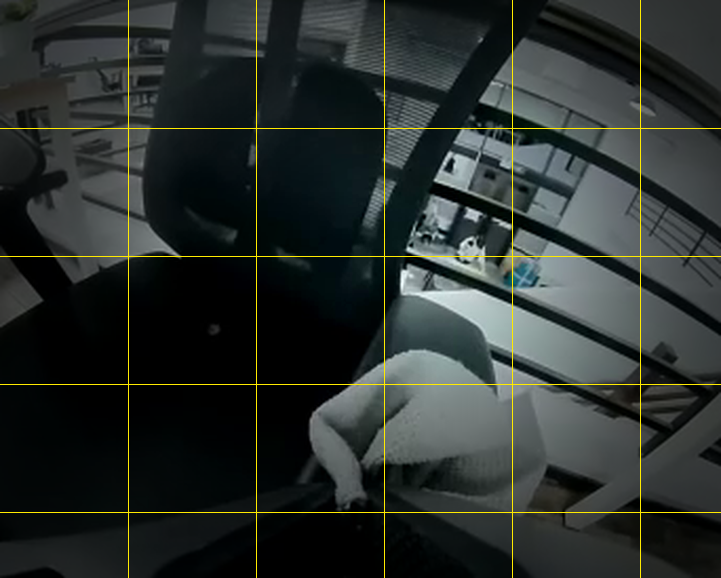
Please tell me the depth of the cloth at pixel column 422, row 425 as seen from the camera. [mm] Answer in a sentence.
In camera coordinates, the cloth at pixel column 422, row 425 has a depth of 96 mm.
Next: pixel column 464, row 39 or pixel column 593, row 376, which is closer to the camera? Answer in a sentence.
Comparing how far pixel column 464, row 39 and pixel column 593, row 376 are from the camera, the nearer is pixel column 464, row 39.
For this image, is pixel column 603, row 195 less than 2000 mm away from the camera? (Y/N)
N
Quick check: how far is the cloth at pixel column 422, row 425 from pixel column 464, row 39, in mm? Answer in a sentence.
As the crow flies, the cloth at pixel column 422, row 425 to pixel column 464, row 39 is 360 mm.
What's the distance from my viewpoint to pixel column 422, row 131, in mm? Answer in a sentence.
The z-distance from the camera to pixel column 422, row 131 is 315 mm.
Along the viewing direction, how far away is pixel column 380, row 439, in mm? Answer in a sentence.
Along the camera's viewing axis, pixel column 380, row 439 is 97 mm out.
